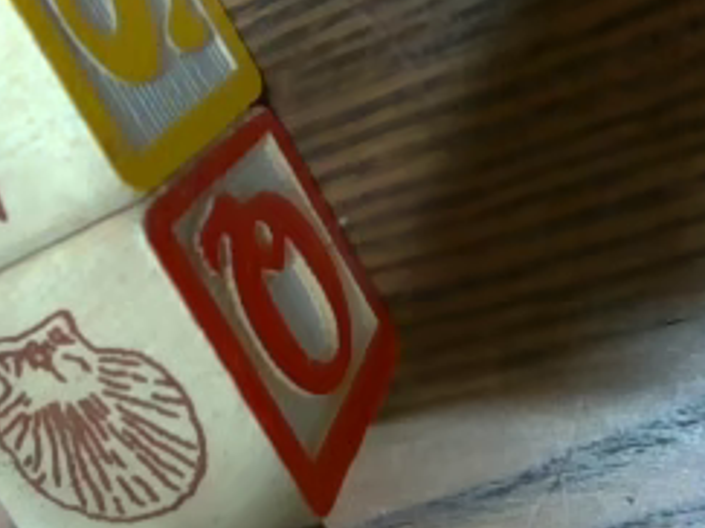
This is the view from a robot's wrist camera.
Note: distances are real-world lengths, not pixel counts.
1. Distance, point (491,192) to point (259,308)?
approx 1.0 inches
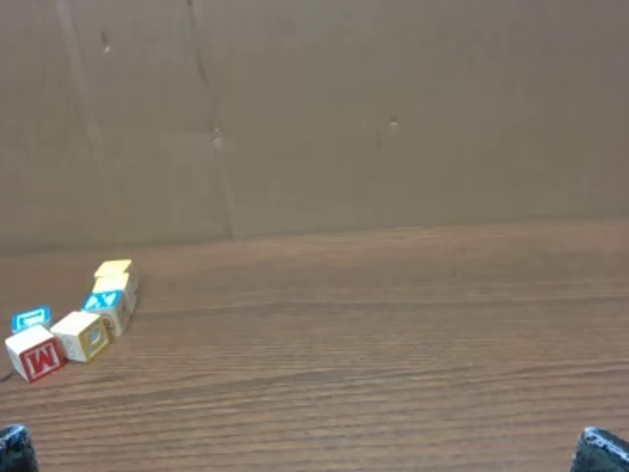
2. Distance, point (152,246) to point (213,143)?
approx 5.9 inches
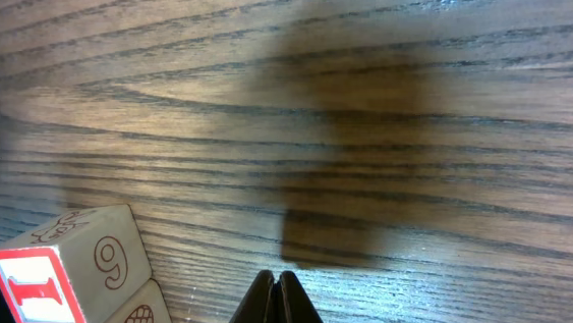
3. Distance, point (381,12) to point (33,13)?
approx 4.2 inches
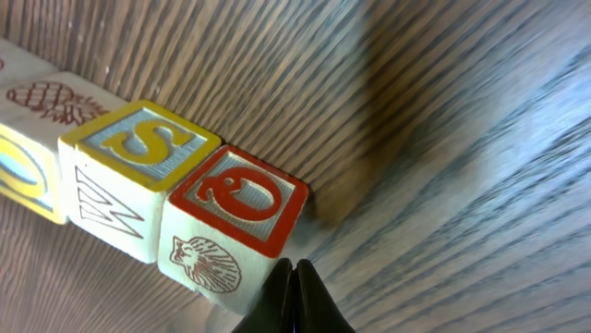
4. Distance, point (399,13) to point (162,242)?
approx 3.2 inches
